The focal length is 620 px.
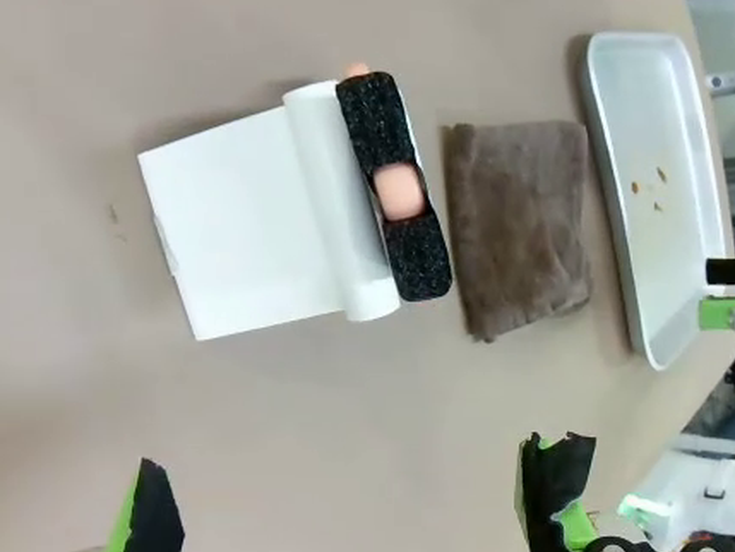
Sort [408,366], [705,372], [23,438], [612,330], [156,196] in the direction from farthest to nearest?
[705,372]
[612,330]
[408,366]
[156,196]
[23,438]

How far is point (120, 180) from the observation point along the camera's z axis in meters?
0.29

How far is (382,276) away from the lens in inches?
10.85

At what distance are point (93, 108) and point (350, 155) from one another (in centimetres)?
13.5

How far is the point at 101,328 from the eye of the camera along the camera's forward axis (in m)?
0.28

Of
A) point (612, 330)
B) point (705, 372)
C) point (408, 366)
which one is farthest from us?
point (705, 372)

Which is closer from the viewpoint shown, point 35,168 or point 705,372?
point 35,168

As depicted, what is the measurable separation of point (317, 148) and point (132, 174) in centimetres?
10.3

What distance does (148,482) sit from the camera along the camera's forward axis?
0.12m

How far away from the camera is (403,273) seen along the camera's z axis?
212 millimetres

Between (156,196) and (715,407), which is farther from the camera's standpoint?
(715,407)

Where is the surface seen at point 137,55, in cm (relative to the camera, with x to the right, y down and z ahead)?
(-12.0, -11.7, 29.7)

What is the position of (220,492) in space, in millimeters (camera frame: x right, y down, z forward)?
(-82, 120, 322)

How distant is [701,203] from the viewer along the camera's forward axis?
0.76 metres

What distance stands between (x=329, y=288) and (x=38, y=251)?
0.14m

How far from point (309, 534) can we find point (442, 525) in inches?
4.81

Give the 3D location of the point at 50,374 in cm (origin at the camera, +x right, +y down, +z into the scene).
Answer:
(-15.1, 4.6, 26.6)

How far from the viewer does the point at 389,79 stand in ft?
0.66

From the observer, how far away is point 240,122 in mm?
283

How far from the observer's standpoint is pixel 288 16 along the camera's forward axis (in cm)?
35.8

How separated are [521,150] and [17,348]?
0.39m

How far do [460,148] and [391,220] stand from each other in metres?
0.24

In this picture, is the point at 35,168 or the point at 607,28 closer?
the point at 35,168
